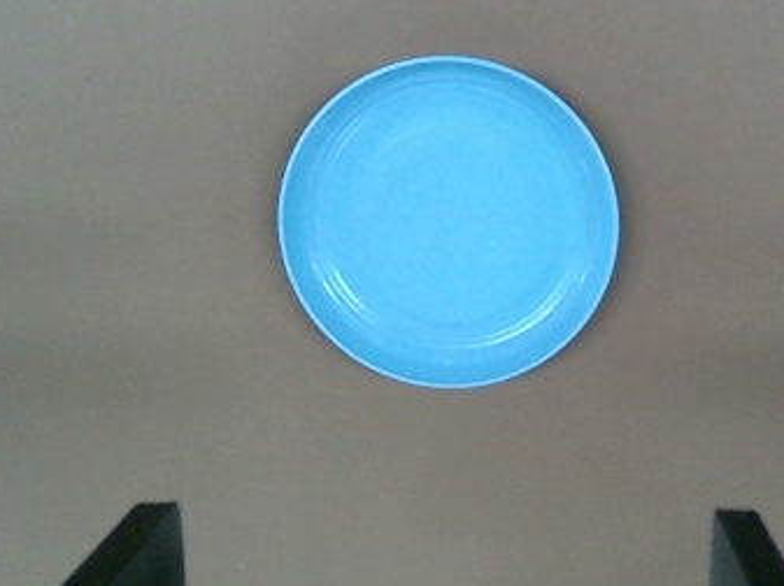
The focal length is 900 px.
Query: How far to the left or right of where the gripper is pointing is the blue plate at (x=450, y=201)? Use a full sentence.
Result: To line the gripper up with the blue plate at (x=450, y=201), it needs to move 1.0 inches to the left.
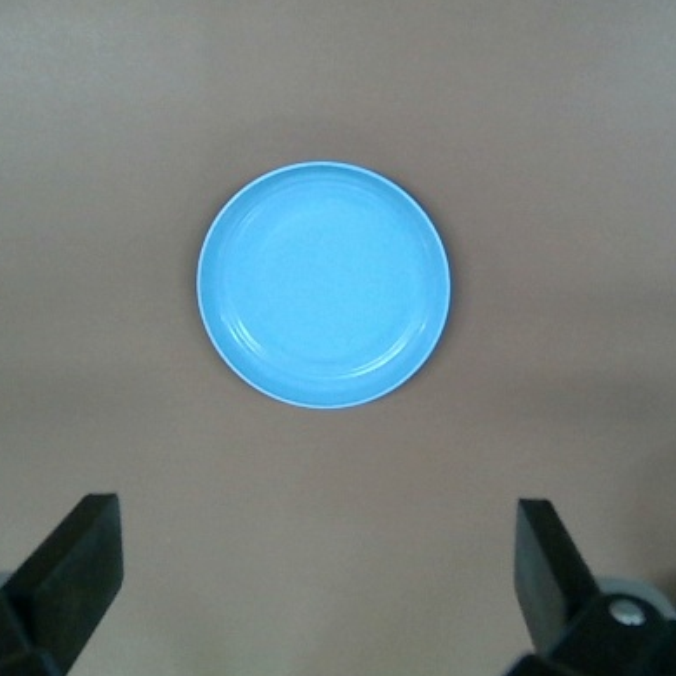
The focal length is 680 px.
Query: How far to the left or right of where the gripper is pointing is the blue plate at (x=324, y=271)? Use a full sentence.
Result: To line the gripper up with the blue plate at (x=324, y=271), it needs to move 0.9 inches to the left.
